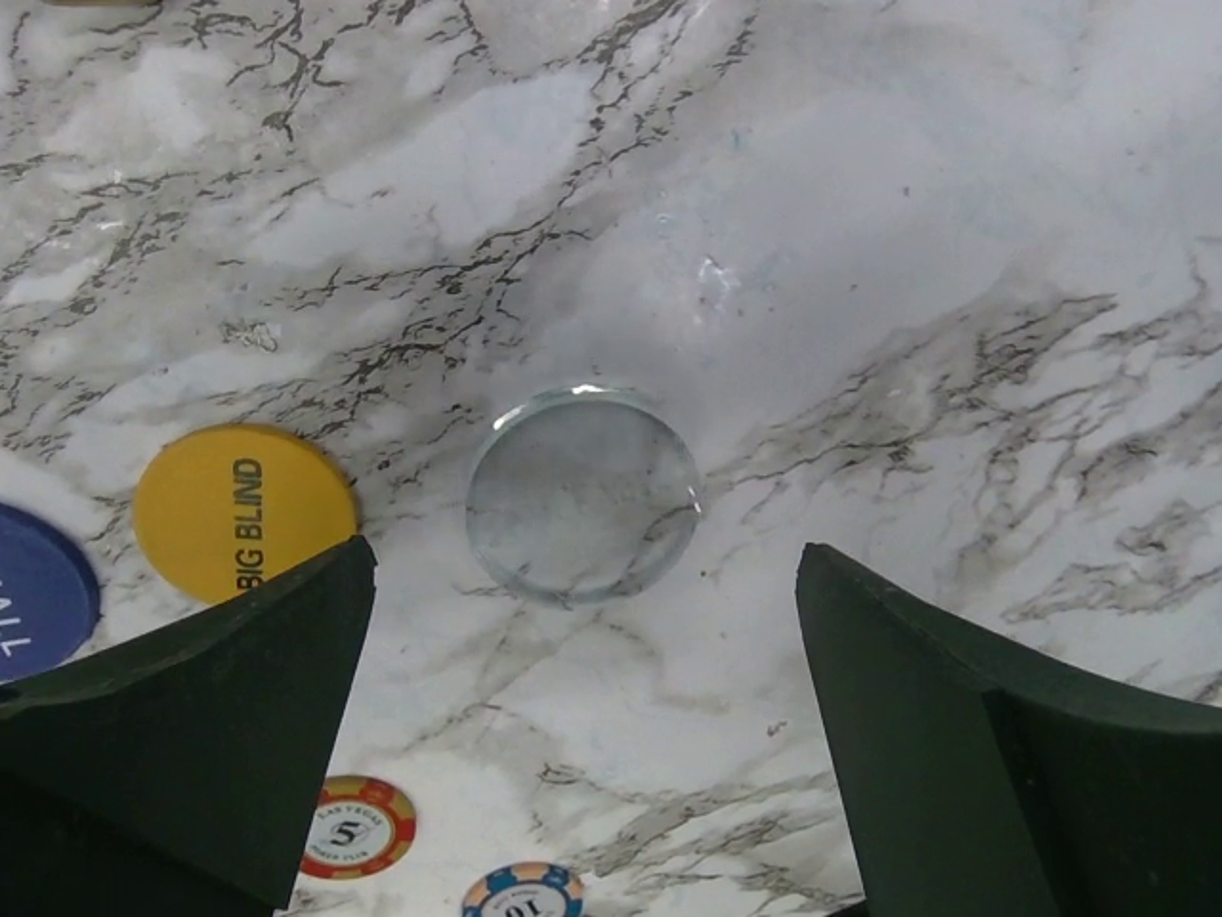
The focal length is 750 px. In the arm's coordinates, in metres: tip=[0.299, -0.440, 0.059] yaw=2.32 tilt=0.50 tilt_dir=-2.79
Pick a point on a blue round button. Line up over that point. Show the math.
Blue round button: at (39, 587)
Where the gripper would land: (557, 480)
Offset right in the image ≈ -0.119 m
Offset up in the image ≈ -0.015 m
Image right, in the arm's axes = (cos(yaw), sin(yaw)) = (cos(2.32), sin(2.32)) = (-0.681, 0.732)
Image up, in the arm's axes = (-sin(yaw), cos(yaw)) = (-0.732, -0.681)
Move = offset right * image right + offset up * image up = -0.119 * (-0.681, 0.732) + (-0.015) * (-0.732, -0.681) = (0.092, -0.077) m
New position = tip + move = (0.299, -0.440) + (0.092, -0.077) = (0.391, -0.517) m
Length of the move = sqrt(0.092^2 + (-0.077)^2) = 0.120 m
Lined up before moving (within 0.02 m)? 0.120 >= 0.02, so no
